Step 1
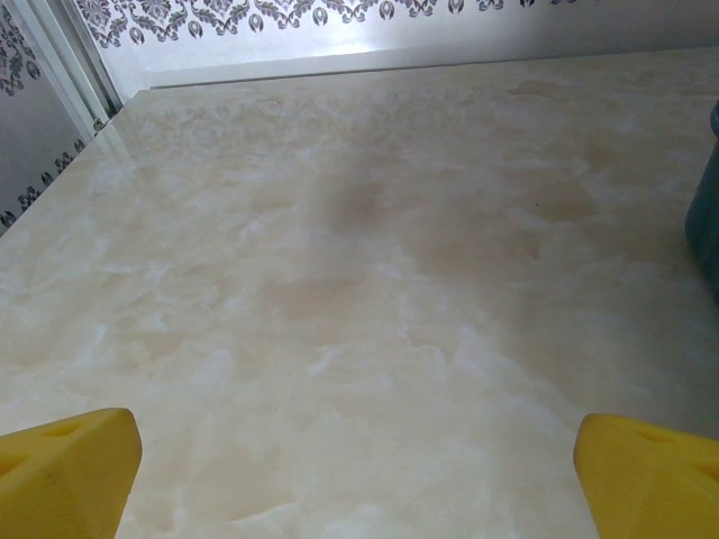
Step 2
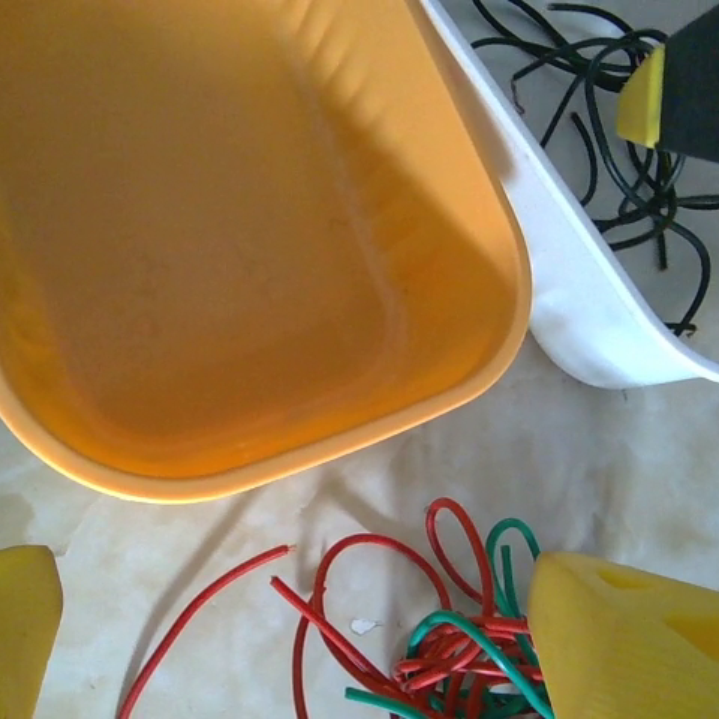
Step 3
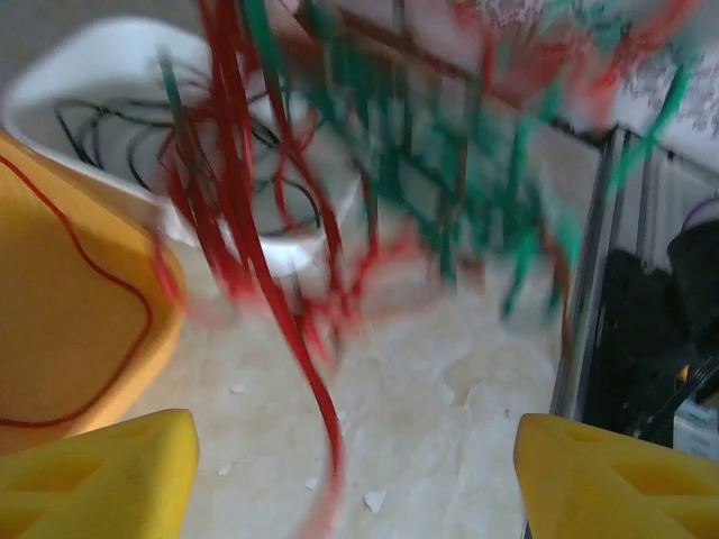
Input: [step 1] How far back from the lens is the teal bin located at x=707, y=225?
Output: 180 millimetres.
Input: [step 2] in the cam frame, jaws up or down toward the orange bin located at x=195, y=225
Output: Up.
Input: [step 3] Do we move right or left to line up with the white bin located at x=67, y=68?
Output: Left.
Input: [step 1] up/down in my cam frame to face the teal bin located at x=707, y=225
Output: Up.
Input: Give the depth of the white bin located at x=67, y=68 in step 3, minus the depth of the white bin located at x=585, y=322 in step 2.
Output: 108 millimetres.
